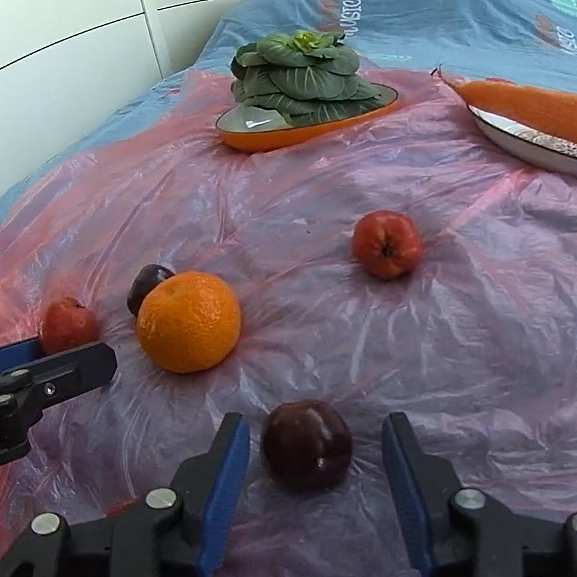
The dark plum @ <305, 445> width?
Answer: 3.0 centimeters
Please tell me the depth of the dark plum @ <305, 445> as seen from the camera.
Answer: 11.7 centimeters
